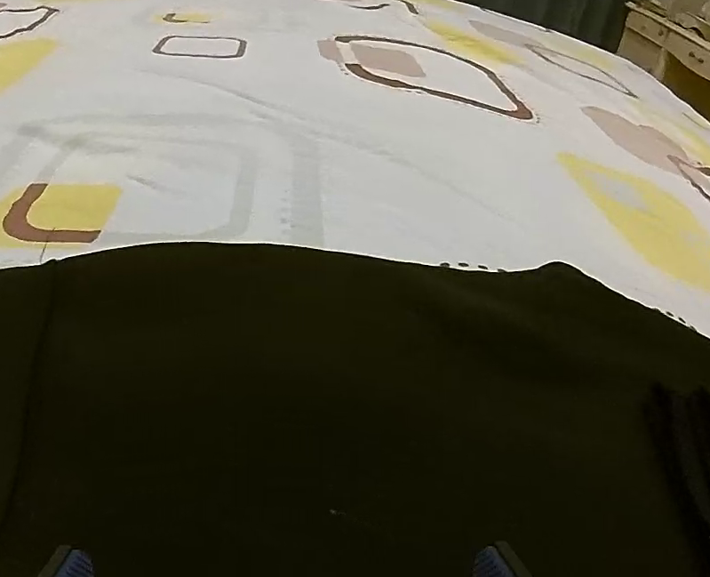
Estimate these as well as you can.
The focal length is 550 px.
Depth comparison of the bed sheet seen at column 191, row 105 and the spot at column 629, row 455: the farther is the bed sheet seen at column 191, row 105.
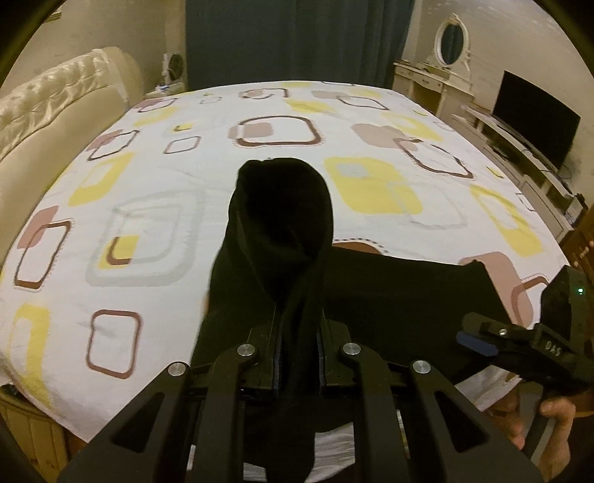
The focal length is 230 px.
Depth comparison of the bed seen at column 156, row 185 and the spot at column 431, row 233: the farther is the bed seen at column 156, row 185.
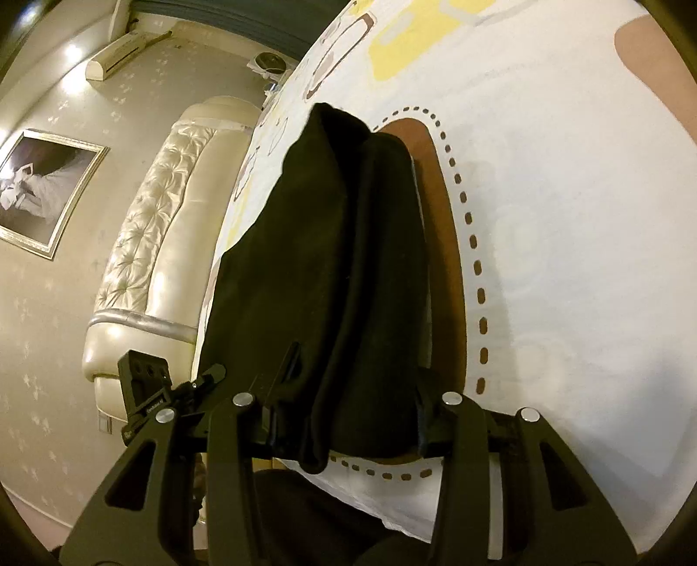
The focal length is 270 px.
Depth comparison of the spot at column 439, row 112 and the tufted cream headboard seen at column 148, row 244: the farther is the tufted cream headboard seen at column 148, row 244.
